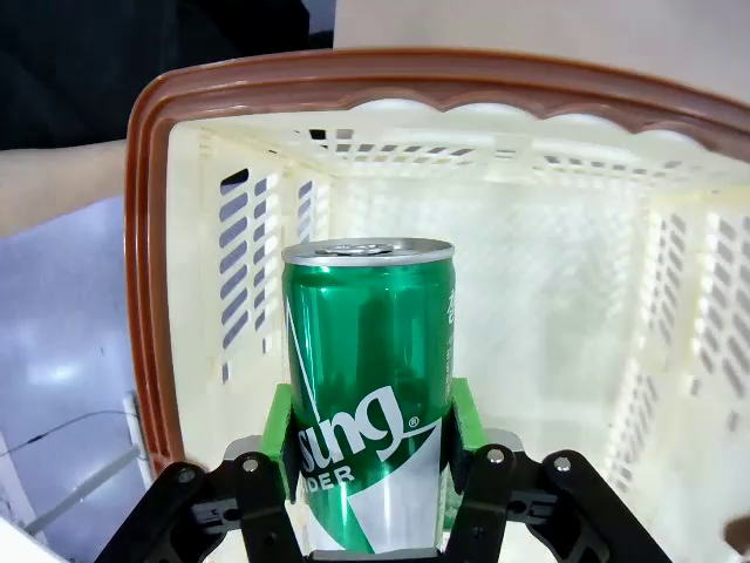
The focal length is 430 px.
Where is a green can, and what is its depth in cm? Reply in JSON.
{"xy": [368, 302], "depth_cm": 10.6}
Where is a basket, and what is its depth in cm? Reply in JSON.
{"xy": [652, 331], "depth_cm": 24.6}
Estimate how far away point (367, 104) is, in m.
0.104
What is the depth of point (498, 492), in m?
0.086
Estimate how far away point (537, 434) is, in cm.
31.1
